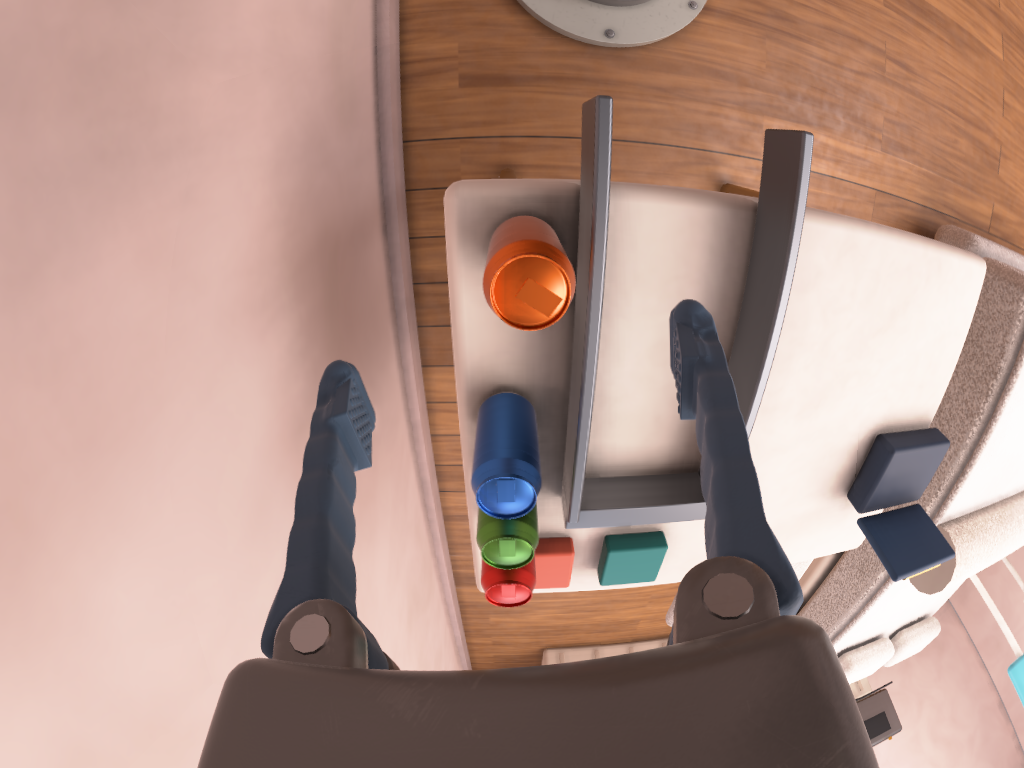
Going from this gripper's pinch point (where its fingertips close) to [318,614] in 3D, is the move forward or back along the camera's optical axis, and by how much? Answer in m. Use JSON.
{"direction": "back", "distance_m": 0.103}

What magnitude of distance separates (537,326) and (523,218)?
103 mm

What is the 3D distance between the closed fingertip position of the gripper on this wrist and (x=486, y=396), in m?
0.248

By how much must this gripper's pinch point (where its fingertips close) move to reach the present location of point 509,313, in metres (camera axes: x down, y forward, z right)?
(-0.032, 0.079, -0.002)

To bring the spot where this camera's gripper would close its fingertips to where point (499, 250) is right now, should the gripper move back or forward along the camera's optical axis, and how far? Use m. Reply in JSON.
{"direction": "forward", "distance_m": 0.072}

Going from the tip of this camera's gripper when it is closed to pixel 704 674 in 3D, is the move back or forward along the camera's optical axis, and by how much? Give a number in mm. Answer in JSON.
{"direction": "back", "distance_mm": 132}

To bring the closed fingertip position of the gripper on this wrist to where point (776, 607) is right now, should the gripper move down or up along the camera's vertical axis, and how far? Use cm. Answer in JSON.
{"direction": "down", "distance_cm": 4.6}

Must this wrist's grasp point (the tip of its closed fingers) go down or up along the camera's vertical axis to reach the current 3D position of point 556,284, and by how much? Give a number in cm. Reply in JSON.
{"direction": "up", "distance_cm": 4.8}

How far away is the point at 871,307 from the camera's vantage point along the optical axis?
14.51 inches

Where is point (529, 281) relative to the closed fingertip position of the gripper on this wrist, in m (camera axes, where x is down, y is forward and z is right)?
(-0.049, 0.068, 0.009)

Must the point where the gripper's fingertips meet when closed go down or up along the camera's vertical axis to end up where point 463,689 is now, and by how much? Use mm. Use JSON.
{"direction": "down", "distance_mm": 50}

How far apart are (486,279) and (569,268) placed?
49 millimetres

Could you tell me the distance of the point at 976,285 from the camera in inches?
13.48

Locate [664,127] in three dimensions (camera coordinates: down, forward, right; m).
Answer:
(-0.658, 0.958, 0.391)

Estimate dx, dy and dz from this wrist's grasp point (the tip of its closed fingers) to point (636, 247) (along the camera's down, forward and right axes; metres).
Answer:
(-0.105, 0.172, 0.103)

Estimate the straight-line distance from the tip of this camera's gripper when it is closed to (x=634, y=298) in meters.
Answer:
0.232

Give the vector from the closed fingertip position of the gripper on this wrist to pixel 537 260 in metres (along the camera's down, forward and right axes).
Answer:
(-0.060, 0.063, 0.013)

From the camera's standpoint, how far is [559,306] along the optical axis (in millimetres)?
253

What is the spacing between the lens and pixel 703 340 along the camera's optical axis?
0.142 meters

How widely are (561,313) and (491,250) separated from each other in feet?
0.210
